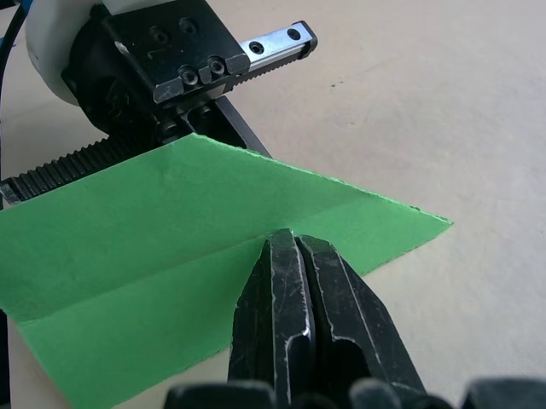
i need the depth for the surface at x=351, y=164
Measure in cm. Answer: 15.9
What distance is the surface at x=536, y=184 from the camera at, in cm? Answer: 12.9
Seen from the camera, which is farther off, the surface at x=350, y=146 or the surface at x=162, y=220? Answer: surface at x=350, y=146
